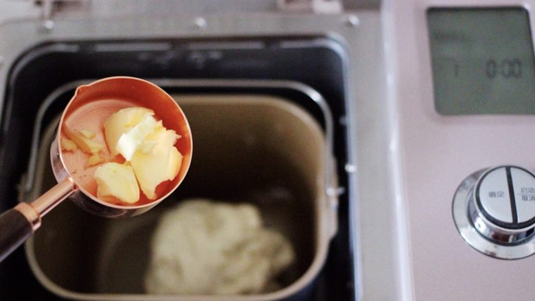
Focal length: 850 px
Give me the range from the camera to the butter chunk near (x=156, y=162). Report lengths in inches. roughly 14.6 inches
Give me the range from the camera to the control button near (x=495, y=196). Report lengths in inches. roughly 14.6 inches
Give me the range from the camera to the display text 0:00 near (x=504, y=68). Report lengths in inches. roughly 16.6 inches
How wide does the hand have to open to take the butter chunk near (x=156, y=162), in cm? roughly 2.0 centimeters
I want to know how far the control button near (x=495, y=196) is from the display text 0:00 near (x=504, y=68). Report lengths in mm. roughly 82 millimeters
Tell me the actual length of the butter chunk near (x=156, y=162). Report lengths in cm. roughly 3.0 centimeters
